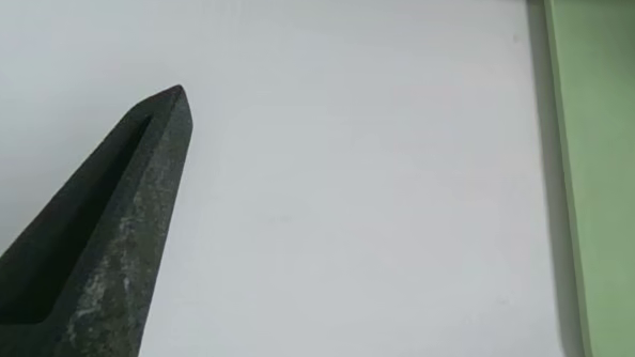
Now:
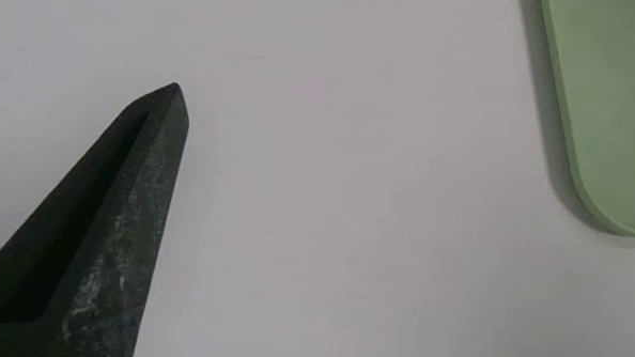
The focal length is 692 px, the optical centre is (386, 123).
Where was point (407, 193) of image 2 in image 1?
[419, 355]
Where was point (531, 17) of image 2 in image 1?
[552, 172]
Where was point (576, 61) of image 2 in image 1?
[594, 220]
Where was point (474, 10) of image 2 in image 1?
[496, 165]
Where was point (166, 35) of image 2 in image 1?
[197, 189]
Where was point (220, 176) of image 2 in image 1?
[240, 334]
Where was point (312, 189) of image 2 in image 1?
[327, 349]
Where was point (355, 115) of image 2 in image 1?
[373, 274]
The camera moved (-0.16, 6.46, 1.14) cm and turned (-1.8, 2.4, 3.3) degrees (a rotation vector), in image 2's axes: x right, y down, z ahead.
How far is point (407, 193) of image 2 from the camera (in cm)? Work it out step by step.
In image 1: (419, 355)
Lens distortion: small
Corrected for the turn = (419, 355) rotated by (1.8, -2.4, -3.3) degrees = (402, 329)
Shift in y = 329 - 193 = 136 px
Pixels from centre = 329 - 123 = 206 px
Depth = (focal length · move down - pixels from centre · move ahead) / shift = (692 · 6.46 - 206 · 1.14) / 136 = (4470.32 - 234.84) / 136 = 4235.48 / 136 = 31.1 cm
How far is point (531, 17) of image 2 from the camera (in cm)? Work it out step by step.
In image 1: (552, 172)
Lens distortion: small
Corrected for the turn = (552, 172) rotated by (1.8, -2.4, -3.3) degrees = (523, 141)
Shift in y = 141 - 17 = 124 px
Pixels from centre = 141 - 123 = 18 px
Depth = (focal length · move down - pixels from centre · move ahead) / shift = (692 · 6.46 - 18 · 1.14) / 124 = (4470.32 - 20.52) / 124 = 4449.8 / 124 = 35.9 cm
